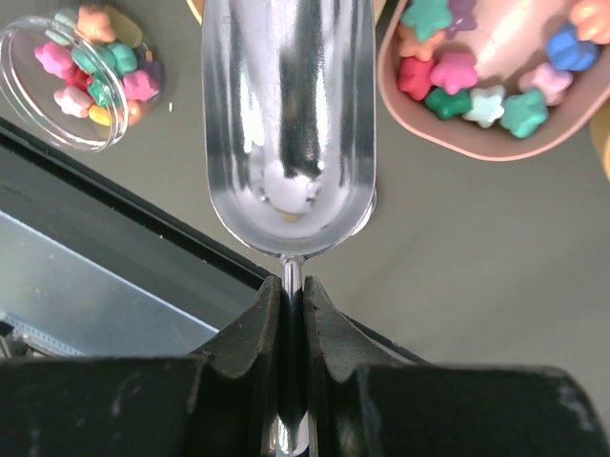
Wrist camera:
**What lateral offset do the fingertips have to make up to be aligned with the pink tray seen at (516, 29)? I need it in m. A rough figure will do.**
right 0.11

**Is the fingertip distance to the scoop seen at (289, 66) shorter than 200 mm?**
Yep.

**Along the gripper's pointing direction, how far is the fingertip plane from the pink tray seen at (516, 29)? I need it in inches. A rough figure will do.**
4

